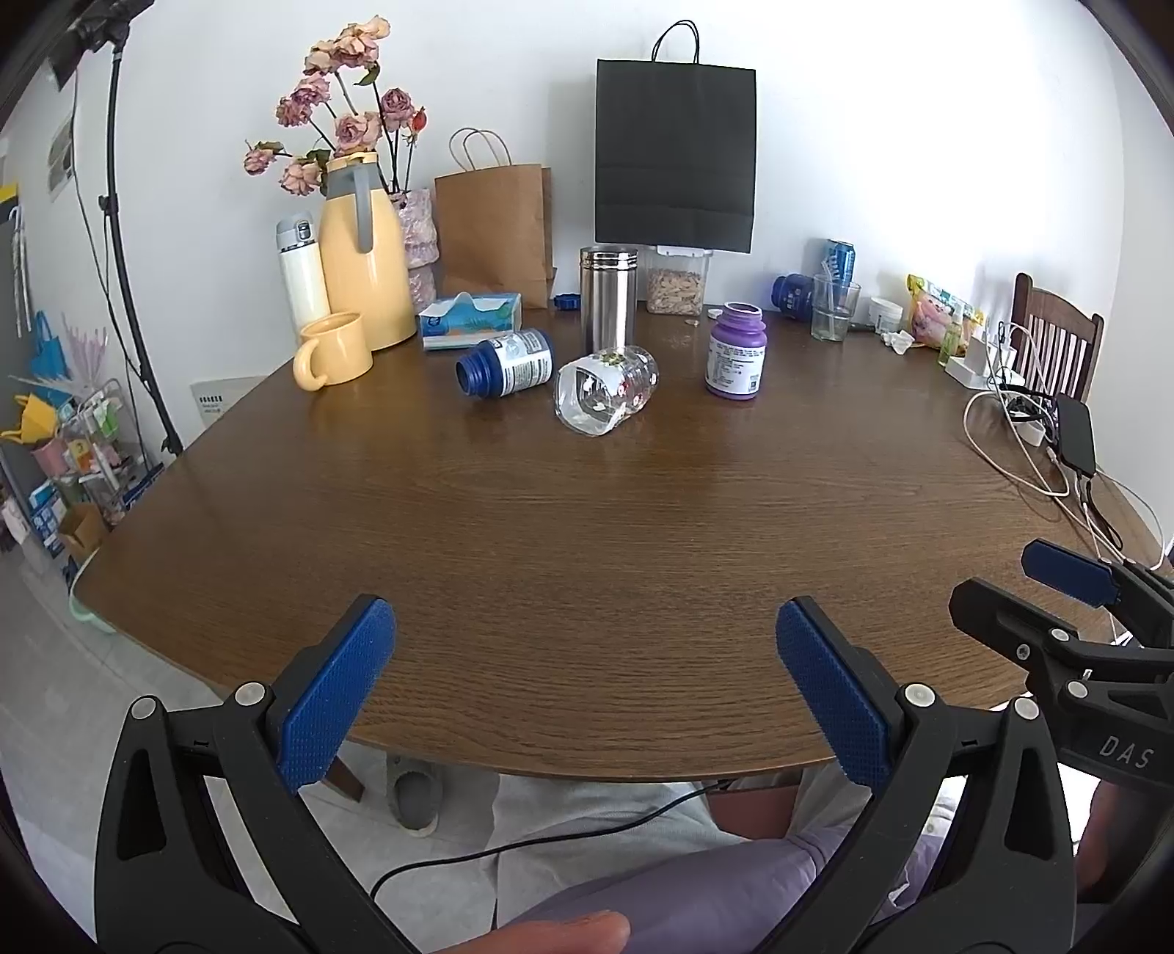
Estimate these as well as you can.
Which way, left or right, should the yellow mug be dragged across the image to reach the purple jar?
Right.
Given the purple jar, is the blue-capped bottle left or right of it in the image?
Left.
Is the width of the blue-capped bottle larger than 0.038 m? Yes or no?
Yes.
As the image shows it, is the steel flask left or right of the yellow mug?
Right.
